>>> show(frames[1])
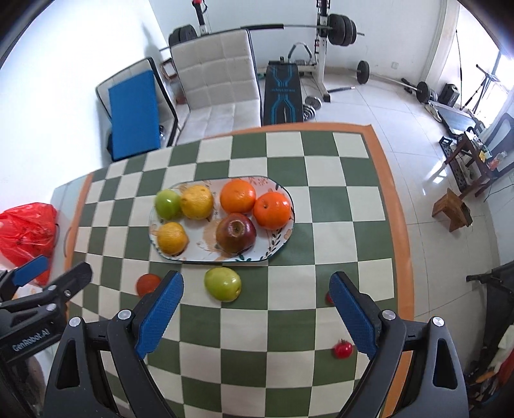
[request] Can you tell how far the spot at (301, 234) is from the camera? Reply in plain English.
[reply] The spot at (301, 234) is at a depth of 346 mm.
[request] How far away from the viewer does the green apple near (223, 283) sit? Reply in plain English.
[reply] In this image, the depth of the green apple near (223, 283) is roughly 285 mm.
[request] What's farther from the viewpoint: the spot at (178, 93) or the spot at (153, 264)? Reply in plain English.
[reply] Of the spot at (178, 93) and the spot at (153, 264), the one sitting further away is the spot at (178, 93).
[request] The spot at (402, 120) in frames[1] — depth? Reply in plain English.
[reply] The spot at (402, 120) in frames[1] has a depth from the camera of 1345 mm.
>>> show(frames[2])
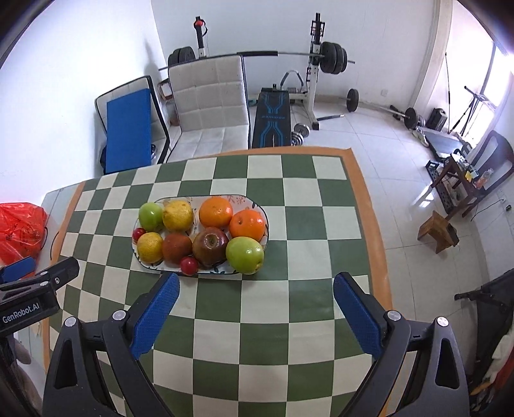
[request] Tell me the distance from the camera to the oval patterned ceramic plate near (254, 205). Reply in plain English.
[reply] From where the picture was taken, the oval patterned ceramic plate near (254, 205) is about 376 mm away.
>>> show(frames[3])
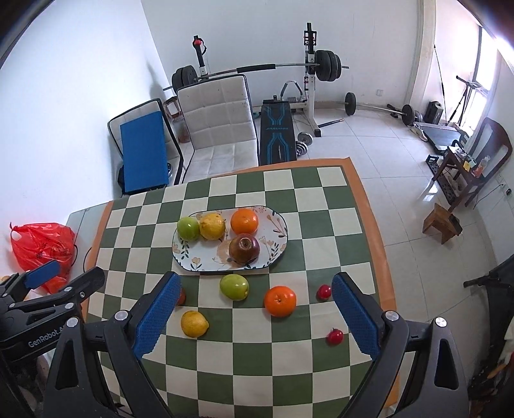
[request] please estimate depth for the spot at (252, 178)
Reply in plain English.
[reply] From the viewpoint of this photo, the spot at (252, 178) is 572 mm away.
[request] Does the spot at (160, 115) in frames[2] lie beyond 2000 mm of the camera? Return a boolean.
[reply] false
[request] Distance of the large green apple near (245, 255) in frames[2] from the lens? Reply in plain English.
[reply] The camera is separated from the large green apple near (245, 255) in frames[2] by 279 mm.
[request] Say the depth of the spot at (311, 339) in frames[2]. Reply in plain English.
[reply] The spot at (311, 339) in frames[2] sits 277 mm from the camera.
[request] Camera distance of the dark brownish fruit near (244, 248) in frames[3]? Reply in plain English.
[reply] Looking through the camera, the dark brownish fruit near (244, 248) in frames[3] is about 392 mm away.
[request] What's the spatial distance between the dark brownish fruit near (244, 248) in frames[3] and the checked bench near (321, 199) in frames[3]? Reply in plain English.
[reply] The checked bench near (321, 199) in frames[3] lies at a distance from the dark brownish fruit near (244, 248) in frames[3] of about 252 mm.
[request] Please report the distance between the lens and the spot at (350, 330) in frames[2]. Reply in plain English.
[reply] From the lens, the spot at (350, 330) in frames[2] is about 276 mm away.
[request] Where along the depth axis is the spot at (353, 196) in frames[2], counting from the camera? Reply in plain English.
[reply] Looking through the camera, the spot at (353, 196) in frames[2] is about 409 mm away.
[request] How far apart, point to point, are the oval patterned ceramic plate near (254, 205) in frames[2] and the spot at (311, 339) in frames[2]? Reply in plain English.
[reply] A string stretched from the oval patterned ceramic plate near (254, 205) in frames[2] to the spot at (311, 339) in frames[2] would measure 265 mm.
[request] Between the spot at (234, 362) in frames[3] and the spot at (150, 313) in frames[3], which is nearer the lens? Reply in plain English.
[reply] Depth-wise, of the spot at (150, 313) in frames[3] and the spot at (234, 362) in frames[3], the nearer is the spot at (150, 313) in frames[3].
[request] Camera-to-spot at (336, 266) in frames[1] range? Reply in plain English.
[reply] Seen from the camera, the spot at (336, 266) in frames[1] lies at a depth of 317 mm.
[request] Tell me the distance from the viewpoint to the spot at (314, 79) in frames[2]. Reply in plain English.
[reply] The estimated depth of the spot at (314, 79) in frames[2] from the camera is 1473 mm.
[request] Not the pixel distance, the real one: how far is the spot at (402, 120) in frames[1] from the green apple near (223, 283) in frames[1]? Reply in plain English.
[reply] The distance of the spot at (402, 120) in frames[1] from the green apple near (223, 283) in frames[1] is about 2085 mm.
